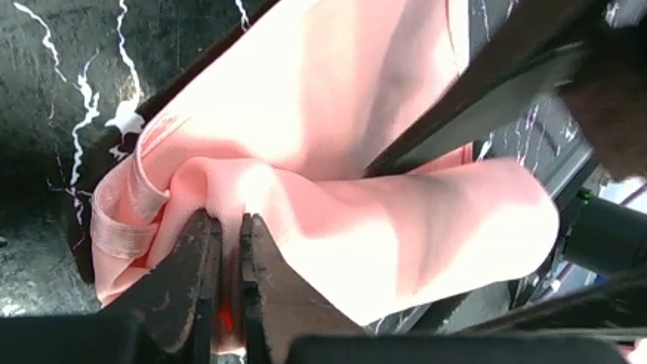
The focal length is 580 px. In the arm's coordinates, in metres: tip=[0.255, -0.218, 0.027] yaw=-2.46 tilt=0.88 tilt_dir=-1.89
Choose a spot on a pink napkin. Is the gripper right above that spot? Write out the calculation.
Pink napkin: at (274, 133)
Where the gripper would land: (187, 199)
Error right in the image ≈ 0.034 m
Error up in the image ≈ 0.010 m
Image right, in the arm's axes = (cos(yaw), sin(yaw)) = (cos(-2.46), sin(-2.46)) = (-0.777, -0.630)
Image up, in the arm's axes = (-sin(yaw), cos(yaw)) = (0.630, -0.777)
Move = error right * image right + error up * image up = 0.034 * (-0.777, -0.630) + 0.010 * (0.630, -0.777) = (-0.020, -0.029) m
Goal = tip + move = (0.255, -0.218) + (-0.020, -0.029) = (0.235, -0.247) m
Distance to move = sqrt((-0.020)^2 + (-0.029)^2) = 0.035 m
Lined up (within 0.02 m)? 0.035 >= 0.02, so no
